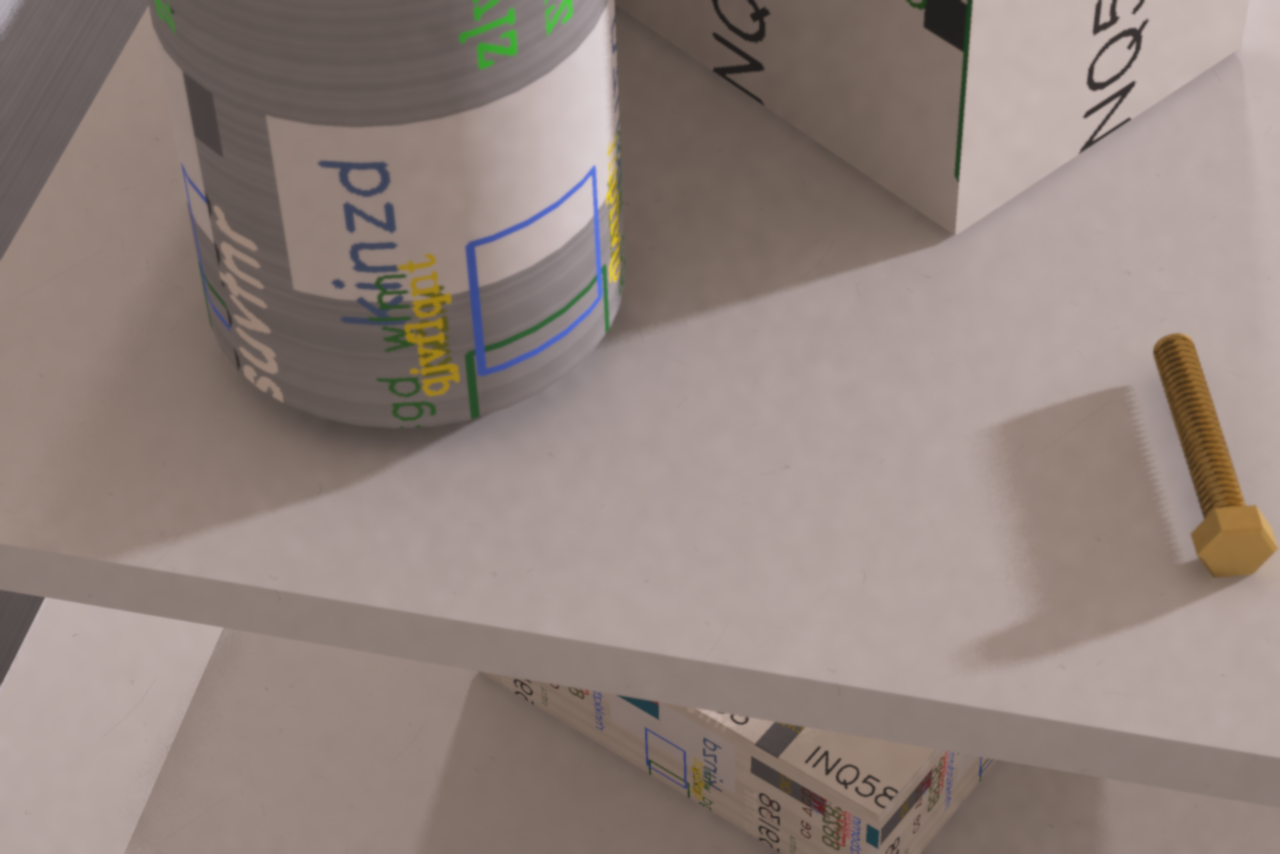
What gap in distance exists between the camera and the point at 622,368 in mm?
394

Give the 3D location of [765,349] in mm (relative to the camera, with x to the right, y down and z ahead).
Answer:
(18, -11, 396)

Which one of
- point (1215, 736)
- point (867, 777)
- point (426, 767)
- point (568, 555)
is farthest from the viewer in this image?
point (426, 767)

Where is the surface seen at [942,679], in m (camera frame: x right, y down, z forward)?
(0.039, 0.032, 0.353)

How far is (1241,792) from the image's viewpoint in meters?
0.350

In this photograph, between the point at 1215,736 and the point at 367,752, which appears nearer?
the point at 1215,736

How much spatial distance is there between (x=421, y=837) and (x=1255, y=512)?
201 millimetres

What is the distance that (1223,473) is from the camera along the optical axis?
367 millimetres

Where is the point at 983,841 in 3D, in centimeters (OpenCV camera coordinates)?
(6.3, 7.6, 50.3)

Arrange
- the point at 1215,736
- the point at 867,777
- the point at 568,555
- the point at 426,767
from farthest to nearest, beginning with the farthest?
the point at 426,767, the point at 867,777, the point at 568,555, the point at 1215,736

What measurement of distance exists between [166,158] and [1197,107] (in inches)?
6.35

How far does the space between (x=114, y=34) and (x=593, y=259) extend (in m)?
0.804

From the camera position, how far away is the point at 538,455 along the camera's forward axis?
0.383 metres

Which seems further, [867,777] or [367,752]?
[367,752]

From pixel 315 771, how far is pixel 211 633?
22.4 cm

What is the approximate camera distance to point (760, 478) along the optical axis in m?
0.378

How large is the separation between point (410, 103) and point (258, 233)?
3.3 cm

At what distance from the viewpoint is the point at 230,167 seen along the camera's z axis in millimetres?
353

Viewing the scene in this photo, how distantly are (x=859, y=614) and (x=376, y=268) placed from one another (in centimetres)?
7.8

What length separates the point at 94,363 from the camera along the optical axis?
397 millimetres

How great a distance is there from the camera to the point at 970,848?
0.502 meters

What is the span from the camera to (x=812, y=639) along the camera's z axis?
35.8 centimetres
